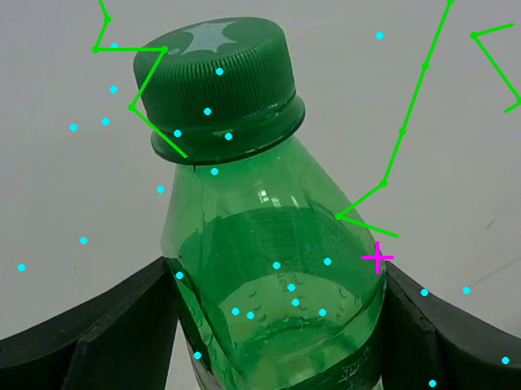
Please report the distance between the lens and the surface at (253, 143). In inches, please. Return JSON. {"result_in": 3.8}
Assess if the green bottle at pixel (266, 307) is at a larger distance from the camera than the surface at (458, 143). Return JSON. {"result": false}
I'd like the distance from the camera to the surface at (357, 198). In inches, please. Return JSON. {"result_in": 14.7}
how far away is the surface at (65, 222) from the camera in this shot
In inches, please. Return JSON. {"result_in": 12.0}
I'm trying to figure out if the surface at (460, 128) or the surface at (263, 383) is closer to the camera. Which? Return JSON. {"result": "surface at (263, 383)"}
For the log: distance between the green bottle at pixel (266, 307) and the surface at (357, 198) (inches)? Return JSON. {"result_in": 11.1}
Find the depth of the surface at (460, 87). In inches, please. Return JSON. {"result_in": 14.5}
